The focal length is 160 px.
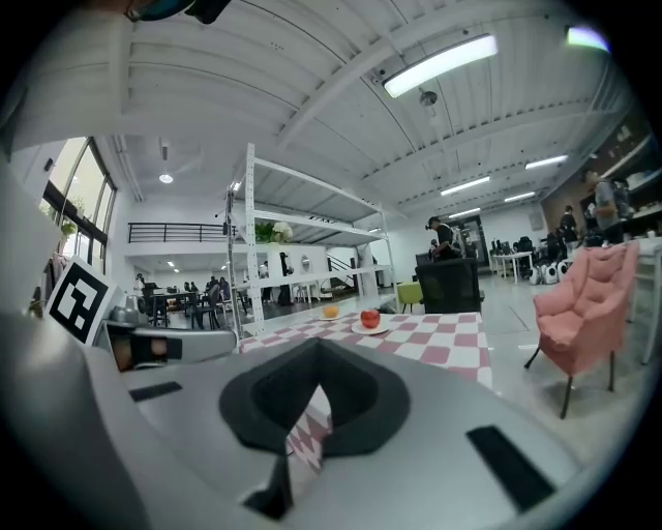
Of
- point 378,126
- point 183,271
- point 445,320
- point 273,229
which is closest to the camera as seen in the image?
point 445,320

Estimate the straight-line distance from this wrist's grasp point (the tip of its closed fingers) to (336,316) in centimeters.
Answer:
77.3

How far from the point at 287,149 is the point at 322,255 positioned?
3.048 metres

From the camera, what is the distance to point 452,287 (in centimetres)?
102.4

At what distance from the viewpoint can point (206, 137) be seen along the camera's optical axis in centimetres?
145.9

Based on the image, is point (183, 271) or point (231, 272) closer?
point (231, 272)

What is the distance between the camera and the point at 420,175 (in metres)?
2.906

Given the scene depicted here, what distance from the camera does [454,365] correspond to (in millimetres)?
242

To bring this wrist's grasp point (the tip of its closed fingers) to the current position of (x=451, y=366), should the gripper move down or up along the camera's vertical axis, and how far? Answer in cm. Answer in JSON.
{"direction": "down", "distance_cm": 16.6}

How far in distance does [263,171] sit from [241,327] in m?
1.320

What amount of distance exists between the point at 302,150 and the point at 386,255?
14.012 feet

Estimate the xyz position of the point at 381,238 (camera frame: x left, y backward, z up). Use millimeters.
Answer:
(-756, -2042, 348)

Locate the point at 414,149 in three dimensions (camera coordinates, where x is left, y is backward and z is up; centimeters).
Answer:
(-153.6, -213.5, 198.4)

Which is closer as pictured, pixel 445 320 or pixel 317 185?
pixel 445 320

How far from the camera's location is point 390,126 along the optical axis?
5.526ft

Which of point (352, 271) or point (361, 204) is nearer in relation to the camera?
point (352, 271)

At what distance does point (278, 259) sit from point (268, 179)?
0.712 m

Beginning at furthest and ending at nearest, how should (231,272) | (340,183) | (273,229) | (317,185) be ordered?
(340,183) > (317,185) > (231,272) > (273,229)

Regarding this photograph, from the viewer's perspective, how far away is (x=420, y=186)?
3.412m

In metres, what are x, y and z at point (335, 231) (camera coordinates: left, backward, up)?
(-0.104, -1.583, 0.338)

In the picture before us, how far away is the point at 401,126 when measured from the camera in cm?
167.0

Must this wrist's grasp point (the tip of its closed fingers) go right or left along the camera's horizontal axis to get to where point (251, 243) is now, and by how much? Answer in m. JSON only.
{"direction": "left", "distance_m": 0.413}

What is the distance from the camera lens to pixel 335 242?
2.069 metres

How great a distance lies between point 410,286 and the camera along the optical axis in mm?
2400

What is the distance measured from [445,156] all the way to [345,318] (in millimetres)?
3453

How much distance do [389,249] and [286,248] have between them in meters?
4.300

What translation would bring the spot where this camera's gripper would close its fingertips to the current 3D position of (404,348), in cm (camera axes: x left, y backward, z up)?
(-23.3, -27.8, -18.6)
